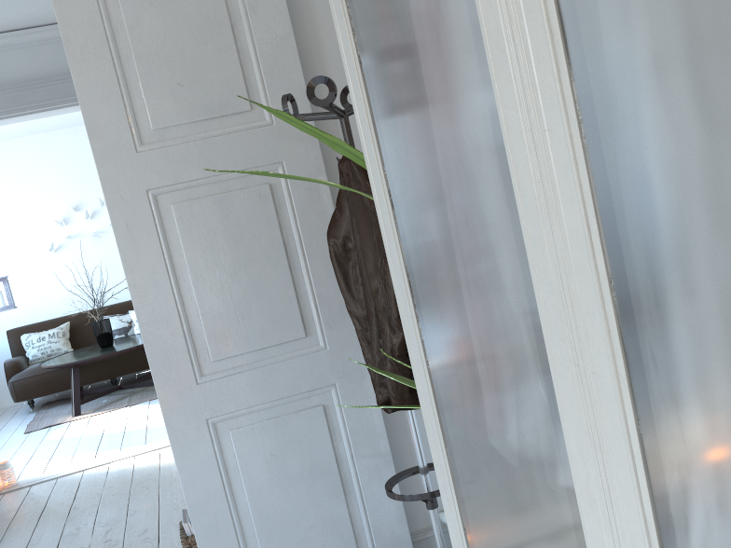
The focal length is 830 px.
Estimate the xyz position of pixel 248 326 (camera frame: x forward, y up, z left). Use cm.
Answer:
(256, -16, 36)

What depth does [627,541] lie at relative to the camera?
599mm

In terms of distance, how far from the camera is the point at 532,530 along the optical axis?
302cm

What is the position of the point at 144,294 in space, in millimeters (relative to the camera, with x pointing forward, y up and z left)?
(2482, -63, 663)

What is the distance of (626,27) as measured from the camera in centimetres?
280

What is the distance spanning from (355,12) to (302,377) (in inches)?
69.2

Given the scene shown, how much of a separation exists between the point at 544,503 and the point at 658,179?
48.1 inches

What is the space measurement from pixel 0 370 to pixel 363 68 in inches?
268

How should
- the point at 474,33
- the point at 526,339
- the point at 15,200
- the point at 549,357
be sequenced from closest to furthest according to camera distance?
the point at 549,357 < the point at 526,339 < the point at 474,33 < the point at 15,200

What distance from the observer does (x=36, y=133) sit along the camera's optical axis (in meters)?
9.04

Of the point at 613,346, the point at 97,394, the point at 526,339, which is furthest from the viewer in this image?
the point at 97,394

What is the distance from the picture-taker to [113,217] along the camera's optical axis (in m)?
2.46

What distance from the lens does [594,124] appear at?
10.3 feet

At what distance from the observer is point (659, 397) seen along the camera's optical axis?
2704 millimetres

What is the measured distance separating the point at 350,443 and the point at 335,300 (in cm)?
47

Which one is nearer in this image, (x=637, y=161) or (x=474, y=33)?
(x=637, y=161)

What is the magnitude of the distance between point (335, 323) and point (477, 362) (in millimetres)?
838

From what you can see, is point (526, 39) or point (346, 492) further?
point (346, 492)

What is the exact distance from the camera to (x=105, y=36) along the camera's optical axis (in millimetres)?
2438

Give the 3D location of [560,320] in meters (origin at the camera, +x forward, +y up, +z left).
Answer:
(0.62, -0.03, -0.15)

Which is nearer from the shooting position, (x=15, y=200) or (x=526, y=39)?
(x=526, y=39)

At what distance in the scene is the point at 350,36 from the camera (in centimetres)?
99

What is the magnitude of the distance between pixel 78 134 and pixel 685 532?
8.14 m
